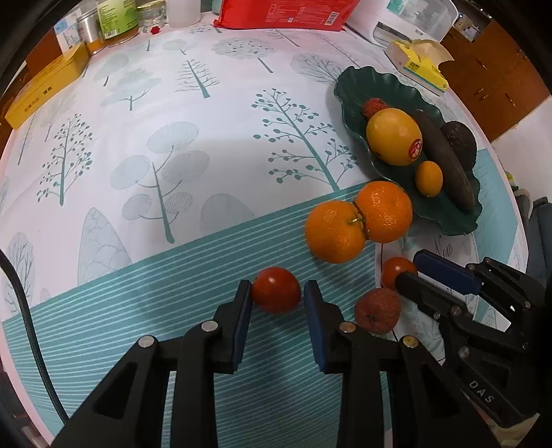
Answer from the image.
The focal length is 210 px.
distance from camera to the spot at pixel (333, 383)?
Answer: 4.8 inches
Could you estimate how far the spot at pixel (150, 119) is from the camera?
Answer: 5.9 inches
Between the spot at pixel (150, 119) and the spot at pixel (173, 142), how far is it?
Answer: 1.7 inches
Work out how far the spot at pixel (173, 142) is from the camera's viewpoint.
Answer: 5.8 inches
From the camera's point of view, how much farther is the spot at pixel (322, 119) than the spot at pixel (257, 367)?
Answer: 2.6 inches
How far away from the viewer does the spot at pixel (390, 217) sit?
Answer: 5.0 inches
